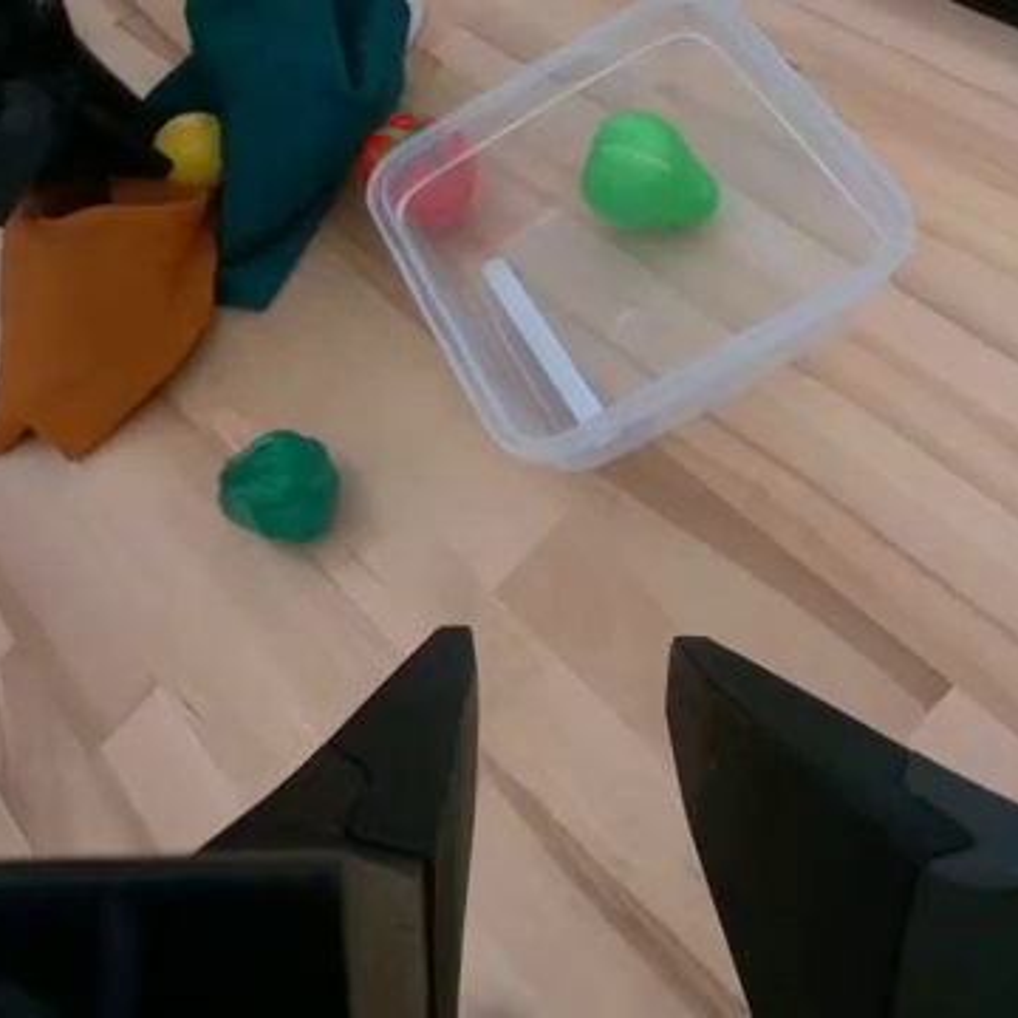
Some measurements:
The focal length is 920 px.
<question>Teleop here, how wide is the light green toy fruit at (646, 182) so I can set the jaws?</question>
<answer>Best guess: 5.4 cm.</answer>
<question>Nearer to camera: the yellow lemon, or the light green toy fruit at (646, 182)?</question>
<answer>Going with the light green toy fruit.</answer>
